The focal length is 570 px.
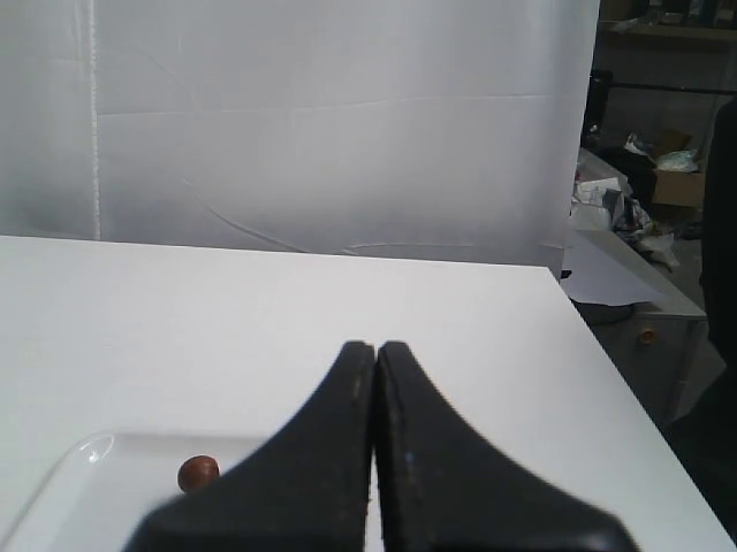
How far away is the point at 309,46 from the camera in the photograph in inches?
28.31

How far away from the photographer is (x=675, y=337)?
0.920 meters

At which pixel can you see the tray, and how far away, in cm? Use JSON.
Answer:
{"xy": [93, 484], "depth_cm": 36.0}

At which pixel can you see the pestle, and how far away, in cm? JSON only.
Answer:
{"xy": [198, 472], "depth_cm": 34.5}

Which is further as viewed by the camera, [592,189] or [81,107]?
[592,189]

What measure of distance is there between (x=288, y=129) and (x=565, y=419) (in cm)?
49.8

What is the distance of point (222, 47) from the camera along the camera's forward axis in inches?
28.20

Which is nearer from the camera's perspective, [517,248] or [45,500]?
[45,500]

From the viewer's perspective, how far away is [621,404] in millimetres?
475

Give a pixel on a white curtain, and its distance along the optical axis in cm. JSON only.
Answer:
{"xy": [324, 115], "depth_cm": 75.0}

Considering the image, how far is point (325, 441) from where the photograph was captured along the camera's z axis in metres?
0.076

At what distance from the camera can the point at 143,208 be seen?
79.1cm

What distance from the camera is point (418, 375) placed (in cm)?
10.0

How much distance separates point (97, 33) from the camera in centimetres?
70.5

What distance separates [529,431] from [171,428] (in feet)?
0.874

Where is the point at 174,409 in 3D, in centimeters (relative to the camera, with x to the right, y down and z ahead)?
(-14.5, 11.8, 43.1)

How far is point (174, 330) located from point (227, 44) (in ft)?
1.255

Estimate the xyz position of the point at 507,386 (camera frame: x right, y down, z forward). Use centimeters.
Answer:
(11.9, 11.4, 48.6)

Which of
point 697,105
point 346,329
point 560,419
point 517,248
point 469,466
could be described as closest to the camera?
point 469,466

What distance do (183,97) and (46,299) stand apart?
31.2 cm
